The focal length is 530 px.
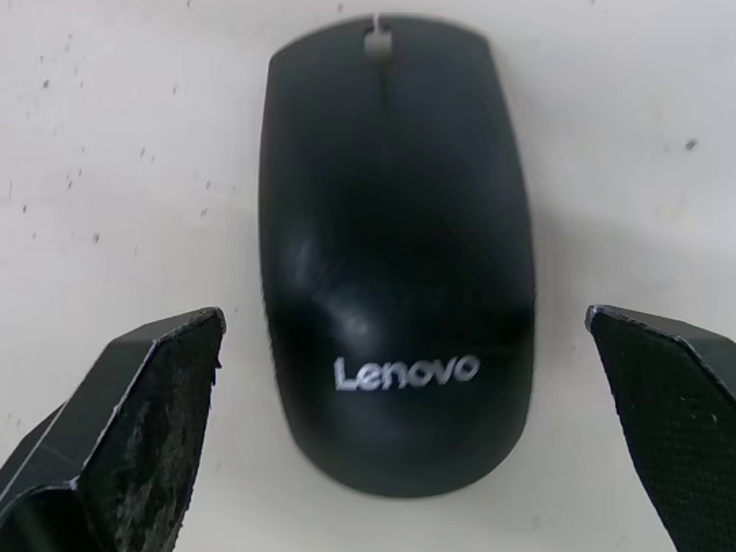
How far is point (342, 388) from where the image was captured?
9.9 cm

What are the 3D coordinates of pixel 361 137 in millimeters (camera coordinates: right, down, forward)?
(-2, -29, 110)

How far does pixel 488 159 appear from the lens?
110 millimetres

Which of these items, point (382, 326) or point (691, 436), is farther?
point (382, 326)

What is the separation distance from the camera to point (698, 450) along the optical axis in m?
0.069

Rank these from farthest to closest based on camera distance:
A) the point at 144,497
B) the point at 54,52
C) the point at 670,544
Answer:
the point at 54,52
the point at 670,544
the point at 144,497

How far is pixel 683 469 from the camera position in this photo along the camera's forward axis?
0.073 m

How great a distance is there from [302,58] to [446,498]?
0.338ft

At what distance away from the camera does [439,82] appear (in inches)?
4.58

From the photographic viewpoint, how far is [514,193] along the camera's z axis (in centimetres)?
11.0

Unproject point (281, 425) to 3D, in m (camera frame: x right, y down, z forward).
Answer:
(-0.019, 0.032, 0.113)

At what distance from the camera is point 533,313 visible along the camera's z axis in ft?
0.339

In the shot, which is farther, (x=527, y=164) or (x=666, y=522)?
(x=527, y=164)

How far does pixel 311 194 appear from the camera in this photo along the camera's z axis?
10.8 cm

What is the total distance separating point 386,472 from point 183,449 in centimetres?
4.2

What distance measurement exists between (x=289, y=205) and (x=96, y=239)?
0.053 meters

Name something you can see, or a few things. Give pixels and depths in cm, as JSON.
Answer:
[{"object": "mouse cover", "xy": [393, 246], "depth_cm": 10.0}]

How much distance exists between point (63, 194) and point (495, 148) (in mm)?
105
